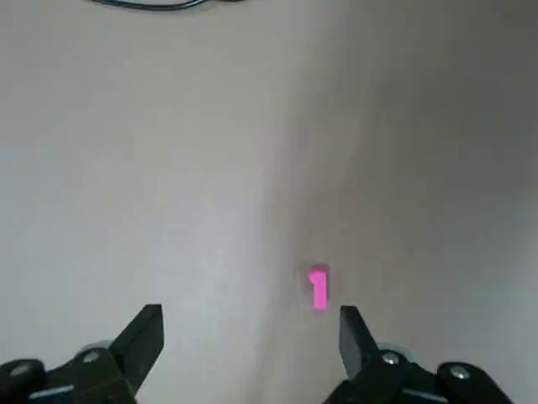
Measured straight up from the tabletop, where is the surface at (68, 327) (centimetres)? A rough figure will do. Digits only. 0
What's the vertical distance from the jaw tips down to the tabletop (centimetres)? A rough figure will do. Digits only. 17
